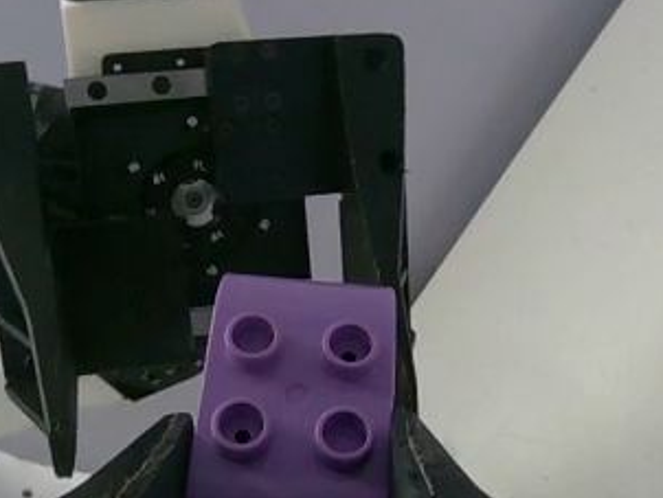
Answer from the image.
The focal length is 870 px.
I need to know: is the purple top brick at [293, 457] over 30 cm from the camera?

No.

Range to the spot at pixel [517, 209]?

Roughly 73.0 cm from the viewpoint.

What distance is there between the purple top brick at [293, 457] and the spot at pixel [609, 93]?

Roughly 60.5 cm in a straight line.

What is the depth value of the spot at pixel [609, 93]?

The depth is 67.6 cm.

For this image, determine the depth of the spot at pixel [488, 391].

Its depth is about 67.0 cm.

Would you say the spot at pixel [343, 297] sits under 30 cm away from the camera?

Yes.

